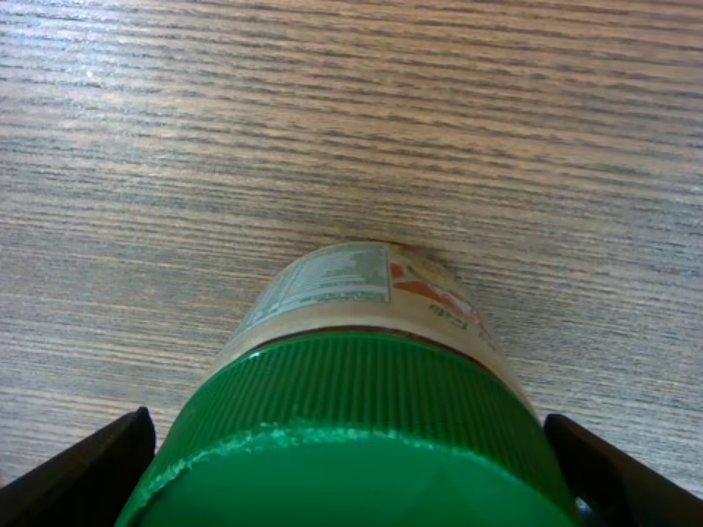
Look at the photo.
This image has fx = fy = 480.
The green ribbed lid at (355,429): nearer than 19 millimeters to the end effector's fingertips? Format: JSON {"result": false}
